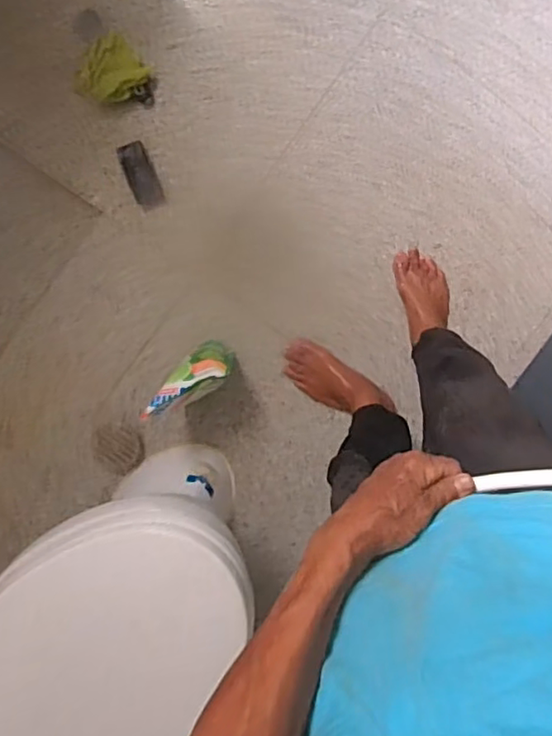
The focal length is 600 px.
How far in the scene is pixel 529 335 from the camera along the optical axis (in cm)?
113.4

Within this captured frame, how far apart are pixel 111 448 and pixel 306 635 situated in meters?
0.880

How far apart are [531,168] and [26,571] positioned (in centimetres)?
103.1

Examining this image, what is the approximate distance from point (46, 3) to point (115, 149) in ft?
0.898

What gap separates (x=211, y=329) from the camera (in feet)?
3.824

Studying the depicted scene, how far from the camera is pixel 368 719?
1.305ft

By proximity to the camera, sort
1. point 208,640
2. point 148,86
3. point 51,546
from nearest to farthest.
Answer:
point 208,640 → point 51,546 → point 148,86

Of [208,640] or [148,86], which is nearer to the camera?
[208,640]

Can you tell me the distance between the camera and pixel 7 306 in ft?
4.025

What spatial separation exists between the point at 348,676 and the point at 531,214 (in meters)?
0.909

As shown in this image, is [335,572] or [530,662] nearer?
[530,662]

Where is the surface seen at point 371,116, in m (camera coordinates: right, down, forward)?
(0.173, -0.462, 1.022)

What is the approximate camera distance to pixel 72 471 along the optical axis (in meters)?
1.264

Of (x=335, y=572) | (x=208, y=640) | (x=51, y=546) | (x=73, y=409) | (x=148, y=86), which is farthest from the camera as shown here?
(x=73, y=409)

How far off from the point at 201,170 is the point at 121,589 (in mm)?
681

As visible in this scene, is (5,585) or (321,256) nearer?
(5,585)

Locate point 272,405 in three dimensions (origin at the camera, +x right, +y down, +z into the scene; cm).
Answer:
(-0.1, 6.6, 121.3)

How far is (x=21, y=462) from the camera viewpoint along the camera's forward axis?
4.147ft

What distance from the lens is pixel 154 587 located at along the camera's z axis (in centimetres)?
83.3

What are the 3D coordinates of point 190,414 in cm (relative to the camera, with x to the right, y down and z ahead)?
(-15.8, 7.9, 121.6)

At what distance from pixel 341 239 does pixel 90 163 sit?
46.9 centimetres

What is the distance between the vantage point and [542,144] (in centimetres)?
101.3

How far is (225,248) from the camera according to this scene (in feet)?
3.663
